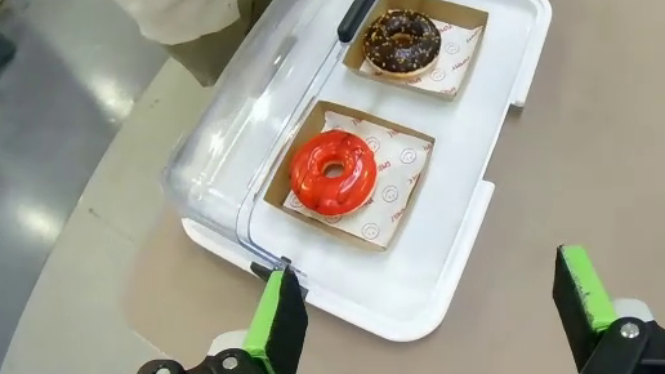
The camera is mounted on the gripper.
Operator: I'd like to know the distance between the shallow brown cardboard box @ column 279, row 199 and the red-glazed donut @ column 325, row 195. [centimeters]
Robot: 6.0 cm
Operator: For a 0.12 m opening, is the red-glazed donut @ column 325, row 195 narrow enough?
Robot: Yes
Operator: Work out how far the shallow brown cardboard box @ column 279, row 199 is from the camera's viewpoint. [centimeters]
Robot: 48.3 cm
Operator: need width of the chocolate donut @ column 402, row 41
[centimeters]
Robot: 9.0 cm
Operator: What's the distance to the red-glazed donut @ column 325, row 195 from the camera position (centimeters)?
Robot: 45.7 cm
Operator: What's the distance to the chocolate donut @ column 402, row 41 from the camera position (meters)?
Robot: 0.548 m
